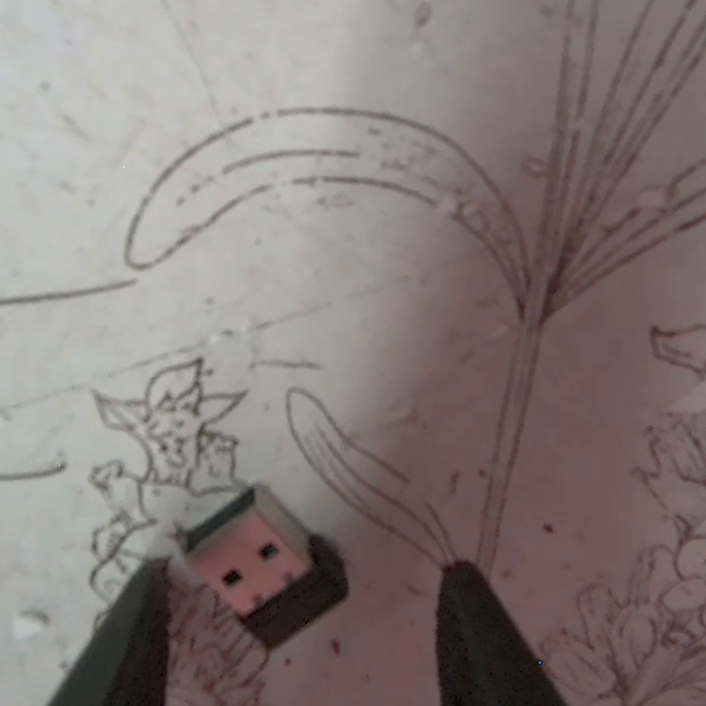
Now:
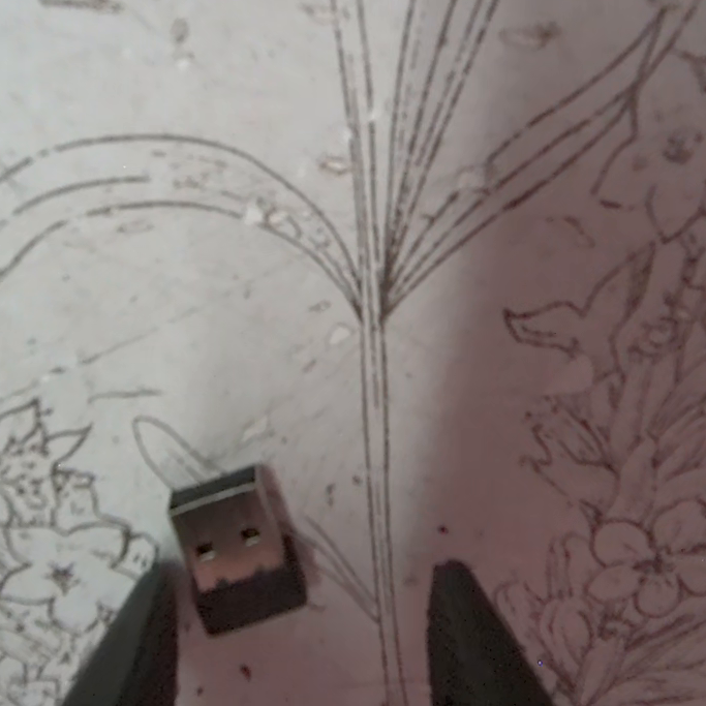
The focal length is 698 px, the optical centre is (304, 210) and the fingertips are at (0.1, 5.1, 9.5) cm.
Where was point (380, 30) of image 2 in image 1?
[606, 43]
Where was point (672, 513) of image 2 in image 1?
out of view
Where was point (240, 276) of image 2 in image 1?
[422, 262]
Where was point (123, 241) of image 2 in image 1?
[320, 213]
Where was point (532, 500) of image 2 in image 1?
[634, 509]
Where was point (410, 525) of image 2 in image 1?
[520, 521]
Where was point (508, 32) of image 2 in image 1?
out of view
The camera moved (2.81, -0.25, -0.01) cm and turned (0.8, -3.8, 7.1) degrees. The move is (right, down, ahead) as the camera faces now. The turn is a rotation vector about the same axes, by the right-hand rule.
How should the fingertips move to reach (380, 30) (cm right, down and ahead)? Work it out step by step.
Match in image 1: (606, 43)
Lens distortion: small
With the camera's turn undone = (606, 43) rotated by (-0.8, 3.8, -7.1) degrees = (638, 8)
Shift in x = 638 − 380 = 258 px
Pixels from centre = 638 − 304 = 334 px
Depth = (focal length × move right − pixels from centre × move ahead) / shift = (698 × 2.81 − 334 × (-0.01)) / 258 = (1961.38 − (-3.34)) / 258 = 1964.72 / 258 = 7.6 cm
Right of the camera ≈ 0.8 cm
Down from the camera ≈ -1.8 cm
From the fingertips = (right, down, depth) − fingertips = (0.8, -1.8, 7.6) − (0.1, 5.1, 9.5) = (0.7, -6.9, -1.9) cm
Between the fingers? no
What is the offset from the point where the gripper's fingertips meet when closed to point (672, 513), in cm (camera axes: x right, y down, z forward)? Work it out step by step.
Match in image 1: out of view, so can't triangulate
Depth by eye ≈ 10.4 cm
Right of the camera ≈ 5.5 cm
Down from the camera ≈ 4.2 cm
From the fingertips = (right, down, depth) − fingertips = (5.5, 4.2, 10.4) − (0.1, 5.1, 9.5) = (5.4, -0.9, 0.9) cm
Between the fingers? no
